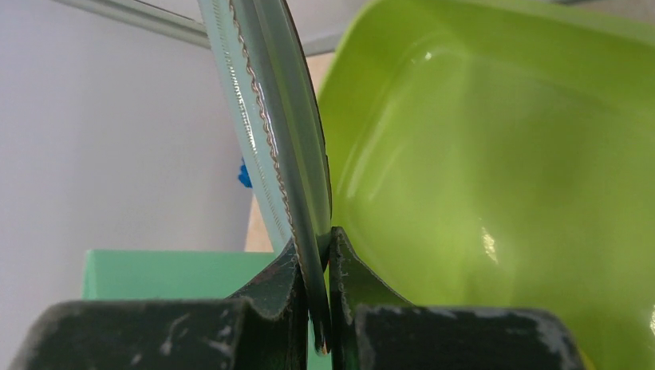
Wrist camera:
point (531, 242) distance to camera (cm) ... 25
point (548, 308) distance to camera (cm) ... 24
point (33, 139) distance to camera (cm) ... 49
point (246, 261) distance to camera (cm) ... 35
